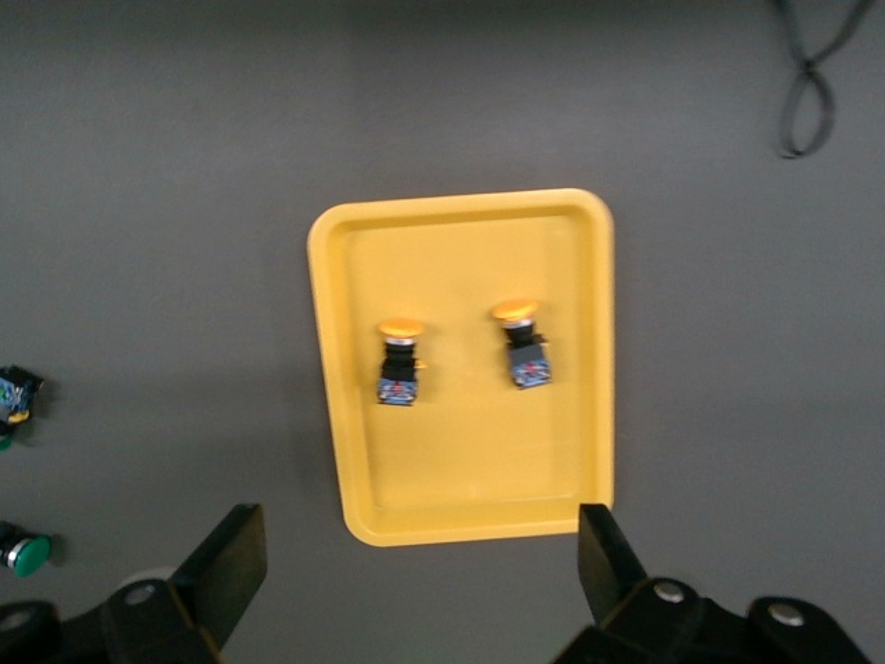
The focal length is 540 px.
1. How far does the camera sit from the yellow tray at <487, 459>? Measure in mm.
549 mm
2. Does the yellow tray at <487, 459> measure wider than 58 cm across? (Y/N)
N
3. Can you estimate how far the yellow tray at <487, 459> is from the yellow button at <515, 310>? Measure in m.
0.162 m
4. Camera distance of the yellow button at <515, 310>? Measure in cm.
49.2 cm
